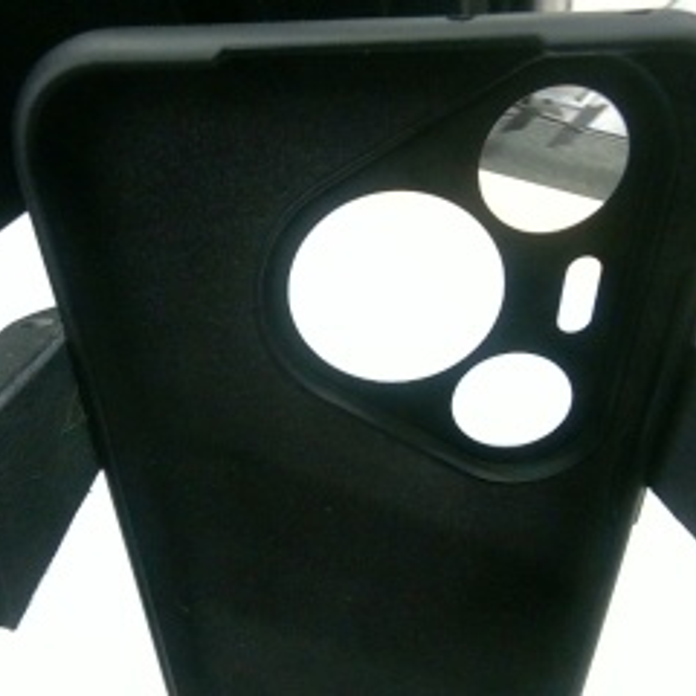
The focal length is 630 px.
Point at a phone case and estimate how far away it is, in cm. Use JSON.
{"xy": [378, 558], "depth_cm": 9.5}
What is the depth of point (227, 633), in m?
0.104
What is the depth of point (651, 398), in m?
0.082
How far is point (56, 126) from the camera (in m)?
0.069
